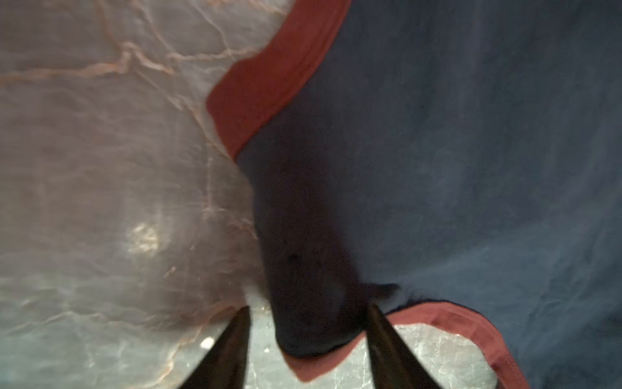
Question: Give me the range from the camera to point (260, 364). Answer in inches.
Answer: roughly 4.2 inches

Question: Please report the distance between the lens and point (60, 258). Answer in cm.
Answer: roughly 7.6 centimeters

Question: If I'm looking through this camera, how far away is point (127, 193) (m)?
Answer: roughly 0.077 meters

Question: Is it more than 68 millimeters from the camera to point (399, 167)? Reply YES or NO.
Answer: YES

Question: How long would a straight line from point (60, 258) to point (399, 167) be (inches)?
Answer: roughly 5.3 inches

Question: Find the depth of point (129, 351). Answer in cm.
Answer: roughly 9.0 centimeters

